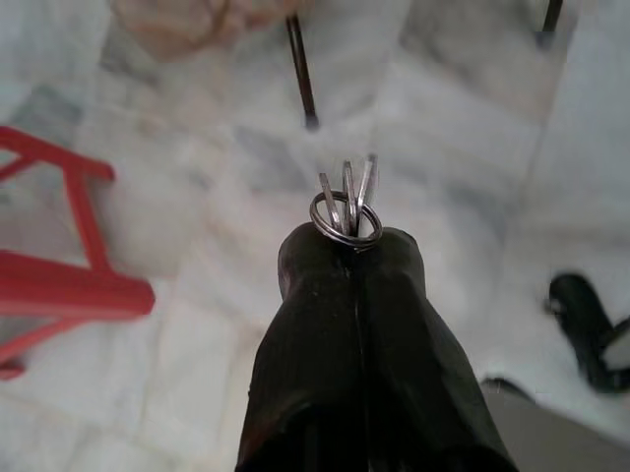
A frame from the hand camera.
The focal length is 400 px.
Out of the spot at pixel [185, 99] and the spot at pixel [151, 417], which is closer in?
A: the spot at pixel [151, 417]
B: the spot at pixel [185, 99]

A

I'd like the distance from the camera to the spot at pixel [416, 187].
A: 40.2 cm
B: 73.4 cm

B

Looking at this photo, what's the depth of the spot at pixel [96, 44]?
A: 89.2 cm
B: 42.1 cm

A

